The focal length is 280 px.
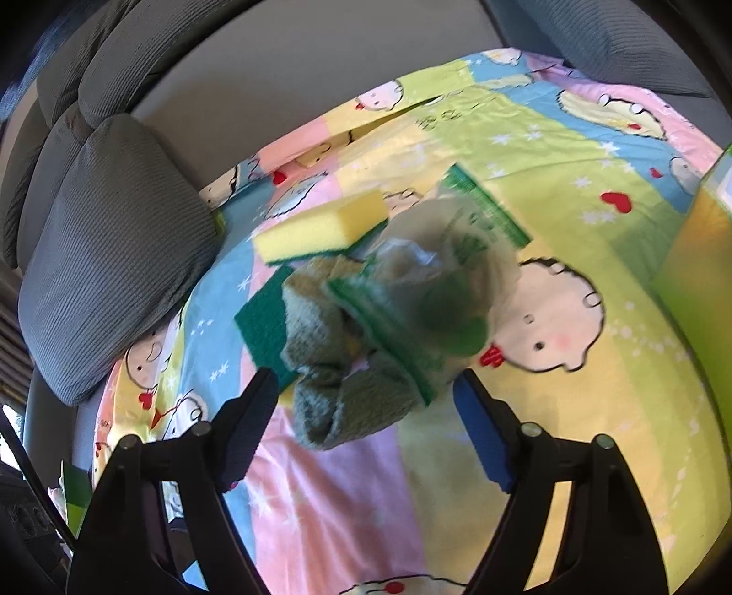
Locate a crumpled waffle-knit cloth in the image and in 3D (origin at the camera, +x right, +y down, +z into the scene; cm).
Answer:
(339, 380), at (-1.3, 3.6, 12.0)

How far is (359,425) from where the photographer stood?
11.0 cm

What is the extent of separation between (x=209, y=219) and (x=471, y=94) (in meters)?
0.418

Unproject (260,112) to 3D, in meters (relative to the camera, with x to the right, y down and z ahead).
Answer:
(-0.174, -0.298, 0.353)

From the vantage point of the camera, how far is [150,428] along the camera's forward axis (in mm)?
225

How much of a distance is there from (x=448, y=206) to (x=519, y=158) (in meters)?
0.146

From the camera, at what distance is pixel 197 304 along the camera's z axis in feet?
1.004

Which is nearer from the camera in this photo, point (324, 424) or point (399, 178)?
point (324, 424)

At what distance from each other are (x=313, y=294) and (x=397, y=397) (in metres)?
0.064

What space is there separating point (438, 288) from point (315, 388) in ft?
0.223

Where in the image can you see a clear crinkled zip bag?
[439, 293]

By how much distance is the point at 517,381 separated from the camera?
116 mm

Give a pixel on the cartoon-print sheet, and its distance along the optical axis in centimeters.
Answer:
(595, 412), 8.8 centimeters

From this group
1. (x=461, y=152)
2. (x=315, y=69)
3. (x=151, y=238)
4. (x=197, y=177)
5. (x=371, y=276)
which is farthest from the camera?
(x=197, y=177)

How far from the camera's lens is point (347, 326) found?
0.419 ft

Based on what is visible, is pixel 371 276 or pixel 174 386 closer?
pixel 371 276

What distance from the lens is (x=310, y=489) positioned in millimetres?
131

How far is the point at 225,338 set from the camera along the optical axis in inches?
9.65

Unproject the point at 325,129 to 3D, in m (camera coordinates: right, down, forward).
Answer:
(-0.065, -0.255, 0.364)

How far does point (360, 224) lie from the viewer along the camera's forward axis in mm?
176
